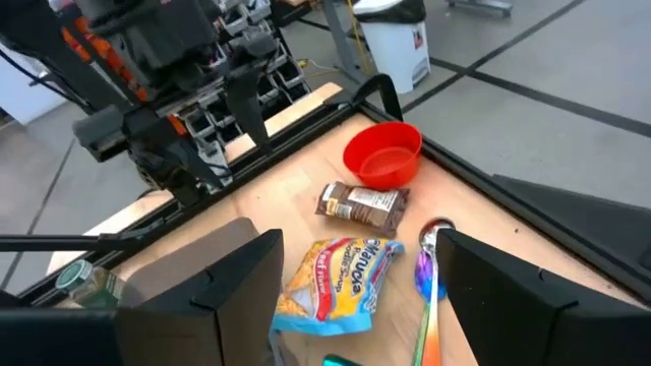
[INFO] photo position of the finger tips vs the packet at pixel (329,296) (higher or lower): higher
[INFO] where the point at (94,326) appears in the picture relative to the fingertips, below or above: below
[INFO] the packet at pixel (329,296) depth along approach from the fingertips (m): 0.183
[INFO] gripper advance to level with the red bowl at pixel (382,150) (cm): 43.2
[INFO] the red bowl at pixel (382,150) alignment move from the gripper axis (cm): right by 8.0, down by 8.2
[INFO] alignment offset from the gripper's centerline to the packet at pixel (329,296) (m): left by 0.009, down by 0.172
